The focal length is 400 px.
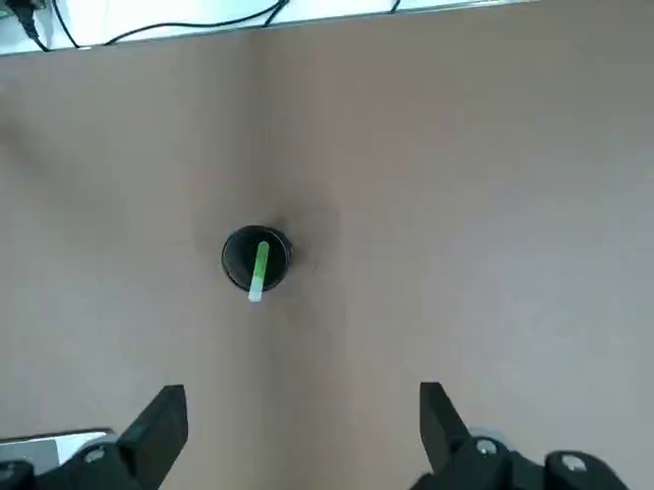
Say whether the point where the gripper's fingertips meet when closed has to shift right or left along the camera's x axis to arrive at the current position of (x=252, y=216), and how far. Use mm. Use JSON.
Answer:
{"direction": "left", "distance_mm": 109}

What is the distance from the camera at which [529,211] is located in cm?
61.0

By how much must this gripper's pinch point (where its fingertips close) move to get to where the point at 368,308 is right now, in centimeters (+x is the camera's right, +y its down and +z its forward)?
(7.1, 4.3, 46.7)

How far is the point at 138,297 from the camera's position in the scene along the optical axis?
62.9cm

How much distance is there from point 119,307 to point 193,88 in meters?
0.37

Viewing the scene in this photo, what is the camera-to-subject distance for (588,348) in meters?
0.62

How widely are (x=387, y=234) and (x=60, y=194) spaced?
52.1 centimetres

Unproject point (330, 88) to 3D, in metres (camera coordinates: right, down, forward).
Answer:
(0.003, -0.244, 0.606)

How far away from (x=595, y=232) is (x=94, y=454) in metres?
0.70

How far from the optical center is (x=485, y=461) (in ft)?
0.29

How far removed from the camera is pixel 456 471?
8.7 cm

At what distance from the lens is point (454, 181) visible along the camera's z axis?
0.61 m

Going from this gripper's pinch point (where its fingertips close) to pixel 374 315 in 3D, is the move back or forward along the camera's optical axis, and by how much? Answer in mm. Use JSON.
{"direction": "forward", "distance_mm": 468}

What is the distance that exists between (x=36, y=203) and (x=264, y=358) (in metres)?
0.44

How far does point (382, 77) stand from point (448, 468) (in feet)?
1.98

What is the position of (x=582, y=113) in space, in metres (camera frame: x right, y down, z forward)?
(0.390, -0.204, 0.601)

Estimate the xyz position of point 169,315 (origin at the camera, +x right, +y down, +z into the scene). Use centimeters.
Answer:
(-25.4, 11.1, 63.0)

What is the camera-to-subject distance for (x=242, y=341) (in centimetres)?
63.0

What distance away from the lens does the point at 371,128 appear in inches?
23.93

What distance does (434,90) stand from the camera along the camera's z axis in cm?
60.3

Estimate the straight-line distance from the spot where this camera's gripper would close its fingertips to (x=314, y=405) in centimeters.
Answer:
51.8

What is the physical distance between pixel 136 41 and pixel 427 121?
46.8 cm
